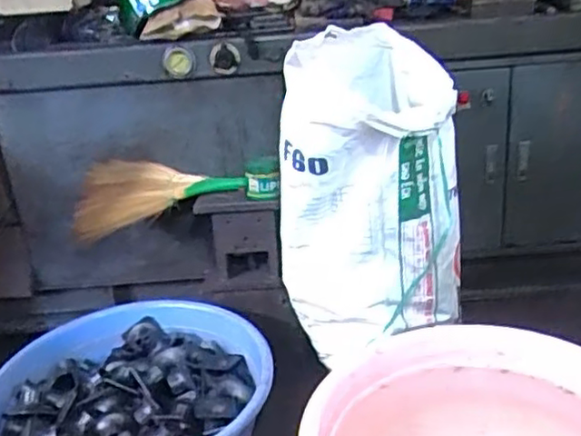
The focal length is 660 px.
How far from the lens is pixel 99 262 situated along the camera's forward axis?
6.127 feet

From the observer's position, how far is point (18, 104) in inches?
66.10

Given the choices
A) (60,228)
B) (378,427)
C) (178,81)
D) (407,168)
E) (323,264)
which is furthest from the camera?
(60,228)

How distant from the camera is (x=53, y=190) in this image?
1793mm

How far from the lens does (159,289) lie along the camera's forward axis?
1.88m

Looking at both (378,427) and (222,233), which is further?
(222,233)

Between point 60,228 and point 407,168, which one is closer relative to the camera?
point 407,168

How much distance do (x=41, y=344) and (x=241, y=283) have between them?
0.53 meters

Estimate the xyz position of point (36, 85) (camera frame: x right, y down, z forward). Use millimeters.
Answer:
(-635, -331, 1661)

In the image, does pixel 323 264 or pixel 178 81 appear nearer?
pixel 323 264

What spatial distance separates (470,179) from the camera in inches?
76.31

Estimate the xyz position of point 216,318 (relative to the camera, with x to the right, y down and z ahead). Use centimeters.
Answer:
(-18.5, 25.2, 165.5)

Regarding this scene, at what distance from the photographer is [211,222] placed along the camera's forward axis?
67.29 inches

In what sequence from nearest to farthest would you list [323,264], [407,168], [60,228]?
[407,168], [323,264], [60,228]

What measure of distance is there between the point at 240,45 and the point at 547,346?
3.735 feet

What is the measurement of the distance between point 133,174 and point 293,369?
65.0 centimetres

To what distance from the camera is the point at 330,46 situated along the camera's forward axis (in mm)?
1456

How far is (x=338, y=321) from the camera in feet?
5.13

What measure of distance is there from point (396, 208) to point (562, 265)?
0.84m

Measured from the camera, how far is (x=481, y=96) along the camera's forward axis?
1817 mm

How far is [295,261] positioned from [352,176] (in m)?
0.28

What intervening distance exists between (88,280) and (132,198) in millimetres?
361

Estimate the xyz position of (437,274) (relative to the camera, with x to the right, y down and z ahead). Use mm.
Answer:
(325, 126, 1449)
